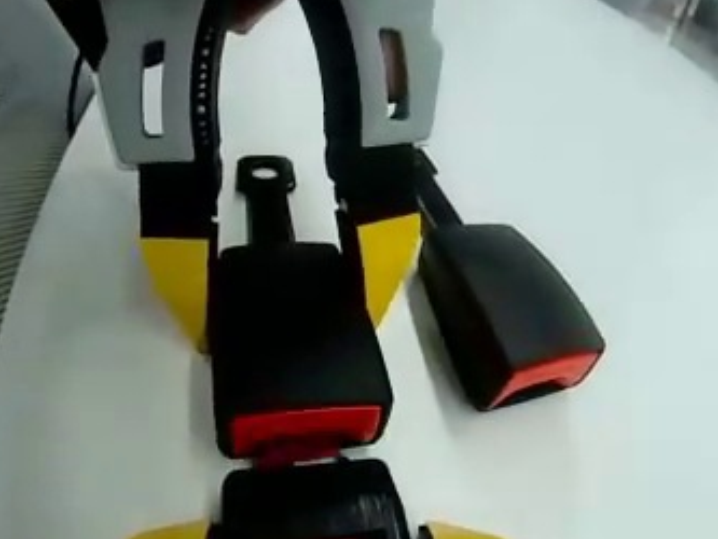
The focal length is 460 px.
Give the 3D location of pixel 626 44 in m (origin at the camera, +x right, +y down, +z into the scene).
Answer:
(0.455, -0.391, 0.607)

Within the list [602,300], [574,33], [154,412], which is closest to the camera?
[154,412]

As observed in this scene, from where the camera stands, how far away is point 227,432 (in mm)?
115

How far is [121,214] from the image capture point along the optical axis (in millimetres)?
199

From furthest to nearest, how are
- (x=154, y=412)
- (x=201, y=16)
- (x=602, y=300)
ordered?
(x=602, y=300) > (x=154, y=412) > (x=201, y=16)

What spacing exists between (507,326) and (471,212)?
0.102m

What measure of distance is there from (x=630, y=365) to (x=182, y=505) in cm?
20.1

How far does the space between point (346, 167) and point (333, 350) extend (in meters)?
0.054

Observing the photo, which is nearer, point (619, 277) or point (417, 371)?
point (417, 371)

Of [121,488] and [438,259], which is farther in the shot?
[438,259]

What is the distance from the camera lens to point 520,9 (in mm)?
565

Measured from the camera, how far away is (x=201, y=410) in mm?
141

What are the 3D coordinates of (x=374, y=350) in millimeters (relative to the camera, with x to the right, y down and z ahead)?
(5, 24, 135)

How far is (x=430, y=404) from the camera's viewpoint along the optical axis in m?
0.158

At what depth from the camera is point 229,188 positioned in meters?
0.214

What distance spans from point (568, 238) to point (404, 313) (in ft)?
0.392

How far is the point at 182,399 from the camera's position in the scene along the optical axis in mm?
143

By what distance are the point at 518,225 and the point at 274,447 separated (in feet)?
0.570

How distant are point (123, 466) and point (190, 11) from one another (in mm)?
136

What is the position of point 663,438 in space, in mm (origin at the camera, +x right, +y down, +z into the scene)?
(142, 69, 165)

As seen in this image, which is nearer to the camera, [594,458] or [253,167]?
[594,458]

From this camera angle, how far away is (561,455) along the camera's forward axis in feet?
0.500

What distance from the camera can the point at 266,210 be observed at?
19.2 centimetres
